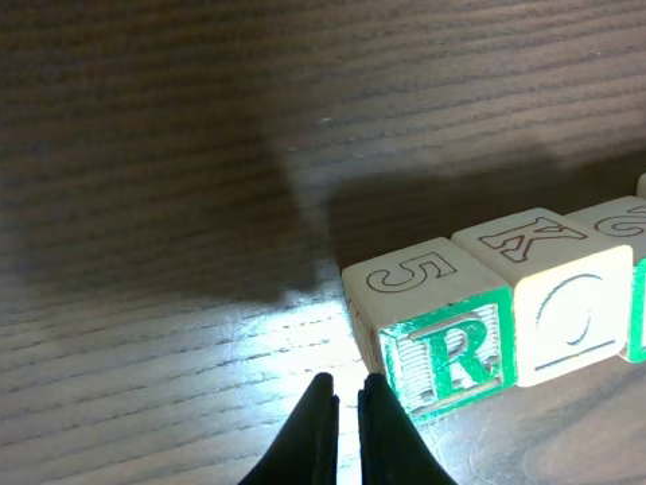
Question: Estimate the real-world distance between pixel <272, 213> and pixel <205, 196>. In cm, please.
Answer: 1.6 cm.

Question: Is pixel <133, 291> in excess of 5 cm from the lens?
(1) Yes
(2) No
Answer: (1)

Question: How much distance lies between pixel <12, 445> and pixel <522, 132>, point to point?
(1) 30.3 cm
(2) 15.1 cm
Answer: (2)

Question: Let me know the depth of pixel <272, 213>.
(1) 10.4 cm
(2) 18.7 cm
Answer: (1)

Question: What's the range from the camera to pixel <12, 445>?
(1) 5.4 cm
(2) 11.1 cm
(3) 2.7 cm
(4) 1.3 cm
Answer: (2)

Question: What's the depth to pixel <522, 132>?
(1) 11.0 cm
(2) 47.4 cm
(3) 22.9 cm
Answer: (1)

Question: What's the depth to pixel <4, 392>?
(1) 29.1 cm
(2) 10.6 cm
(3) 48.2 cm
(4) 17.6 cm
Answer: (2)

